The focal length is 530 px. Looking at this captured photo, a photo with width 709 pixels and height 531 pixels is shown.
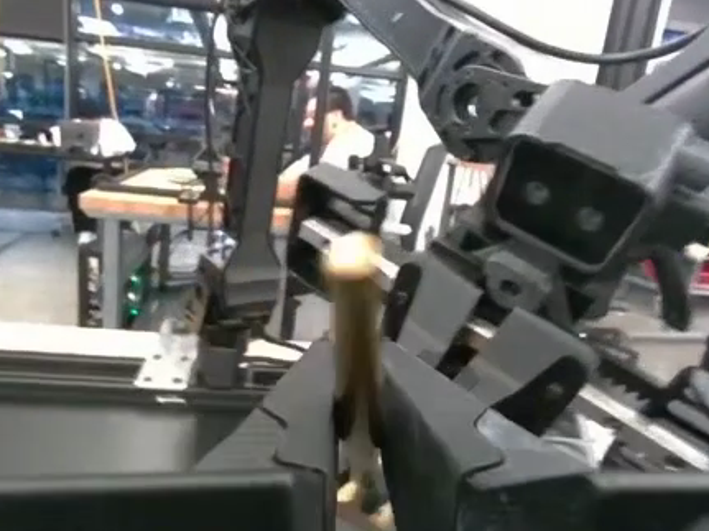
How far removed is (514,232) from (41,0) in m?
4.391

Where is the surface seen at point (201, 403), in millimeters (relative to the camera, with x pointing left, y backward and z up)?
(151, -512, -136)

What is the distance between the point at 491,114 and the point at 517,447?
227 mm

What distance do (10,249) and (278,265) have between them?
372.9 centimetres

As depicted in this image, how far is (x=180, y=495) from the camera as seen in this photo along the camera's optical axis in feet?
0.111

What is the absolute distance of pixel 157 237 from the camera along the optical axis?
2.687m

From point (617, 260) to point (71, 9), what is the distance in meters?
4.386

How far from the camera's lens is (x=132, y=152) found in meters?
3.305

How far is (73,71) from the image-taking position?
366.1 centimetres

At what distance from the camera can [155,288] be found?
263.0 cm

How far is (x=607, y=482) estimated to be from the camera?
3.7 centimetres

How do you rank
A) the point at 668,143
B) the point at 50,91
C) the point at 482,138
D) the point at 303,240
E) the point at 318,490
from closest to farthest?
1. the point at 318,490
2. the point at 668,143
3. the point at 303,240
4. the point at 482,138
5. the point at 50,91

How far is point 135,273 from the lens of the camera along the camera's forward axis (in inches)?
88.40

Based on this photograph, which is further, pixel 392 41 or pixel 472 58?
pixel 392 41

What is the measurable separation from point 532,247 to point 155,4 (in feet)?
14.091

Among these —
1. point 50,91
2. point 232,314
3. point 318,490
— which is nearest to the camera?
point 318,490

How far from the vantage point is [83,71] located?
3684mm

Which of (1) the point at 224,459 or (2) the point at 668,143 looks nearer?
(1) the point at 224,459

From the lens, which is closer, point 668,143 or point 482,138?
point 668,143

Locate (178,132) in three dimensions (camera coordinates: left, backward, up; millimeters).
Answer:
(1319, -3888, 994)

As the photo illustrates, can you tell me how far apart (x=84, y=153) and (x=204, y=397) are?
3.171 meters

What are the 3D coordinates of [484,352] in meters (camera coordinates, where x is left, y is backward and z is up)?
(-0.039, -0.167, -0.027)

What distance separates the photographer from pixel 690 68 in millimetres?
214
